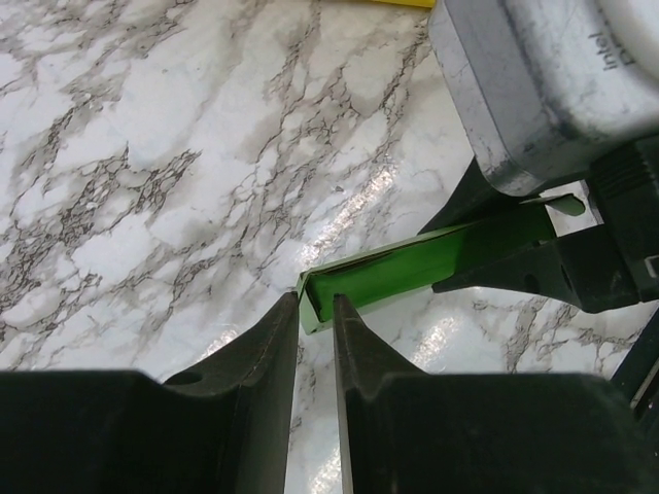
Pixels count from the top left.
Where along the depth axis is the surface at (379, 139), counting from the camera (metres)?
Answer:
0.354 metres
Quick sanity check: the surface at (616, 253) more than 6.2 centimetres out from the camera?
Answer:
yes
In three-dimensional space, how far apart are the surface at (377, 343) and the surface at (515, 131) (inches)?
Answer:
2.2 inches
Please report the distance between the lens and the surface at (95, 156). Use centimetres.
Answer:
31.7 centimetres
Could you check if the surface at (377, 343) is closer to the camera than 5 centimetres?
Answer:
no
